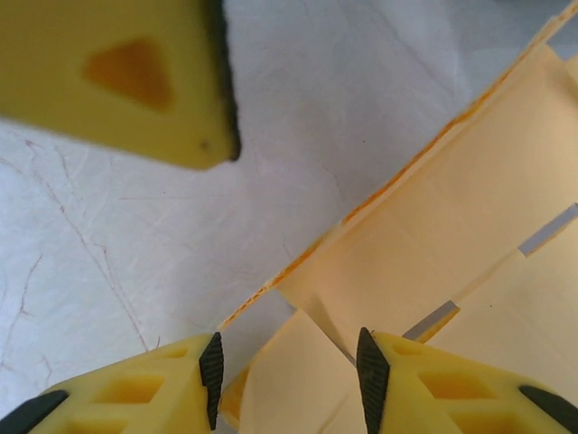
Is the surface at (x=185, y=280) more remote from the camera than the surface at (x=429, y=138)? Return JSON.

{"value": false}

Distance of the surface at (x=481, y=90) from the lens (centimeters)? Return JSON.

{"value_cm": 15.5}

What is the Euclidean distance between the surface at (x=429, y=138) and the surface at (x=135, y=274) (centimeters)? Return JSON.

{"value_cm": 12.2}

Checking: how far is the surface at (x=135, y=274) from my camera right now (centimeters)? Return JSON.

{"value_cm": 10.9}

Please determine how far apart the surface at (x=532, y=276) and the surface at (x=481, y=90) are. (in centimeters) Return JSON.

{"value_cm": 8.2}

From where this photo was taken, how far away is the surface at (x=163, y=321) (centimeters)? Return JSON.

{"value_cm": 10.9}

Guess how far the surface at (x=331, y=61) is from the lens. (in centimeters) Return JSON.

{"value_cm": 13.8}

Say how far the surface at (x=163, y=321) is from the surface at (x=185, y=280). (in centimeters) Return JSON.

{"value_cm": 1.4}

